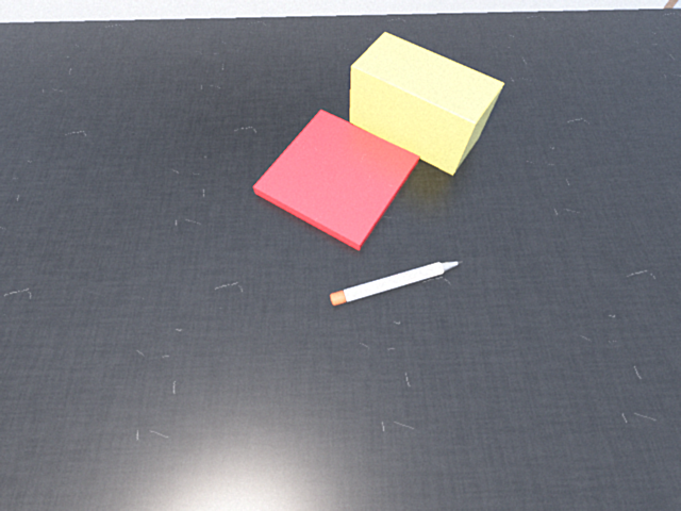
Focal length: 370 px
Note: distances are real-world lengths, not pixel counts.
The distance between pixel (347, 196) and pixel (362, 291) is 79 mm.
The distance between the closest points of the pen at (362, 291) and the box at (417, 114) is 81 mm.
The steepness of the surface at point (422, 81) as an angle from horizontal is 0 degrees.
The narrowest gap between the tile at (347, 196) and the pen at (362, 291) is 29 mm.
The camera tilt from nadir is 25 degrees.
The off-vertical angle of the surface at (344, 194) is 90 degrees.
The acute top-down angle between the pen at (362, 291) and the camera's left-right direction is 17 degrees.
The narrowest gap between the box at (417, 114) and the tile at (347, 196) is 5 mm.
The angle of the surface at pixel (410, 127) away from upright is 0 degrees.
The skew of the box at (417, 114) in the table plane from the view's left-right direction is 35 degrees.
